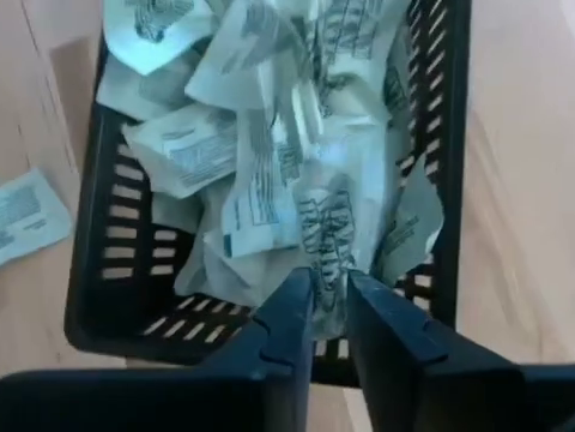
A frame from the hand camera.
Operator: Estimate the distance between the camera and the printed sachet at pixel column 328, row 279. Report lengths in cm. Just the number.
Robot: 11.1
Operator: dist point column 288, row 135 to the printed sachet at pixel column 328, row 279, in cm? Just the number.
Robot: 4.5
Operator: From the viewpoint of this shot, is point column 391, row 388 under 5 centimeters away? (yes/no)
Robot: no
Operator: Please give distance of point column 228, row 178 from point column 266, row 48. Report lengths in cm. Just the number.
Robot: 4.4
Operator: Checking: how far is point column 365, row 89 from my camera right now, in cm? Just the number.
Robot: 11.8
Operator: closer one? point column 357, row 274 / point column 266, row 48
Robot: point column 357, row 274
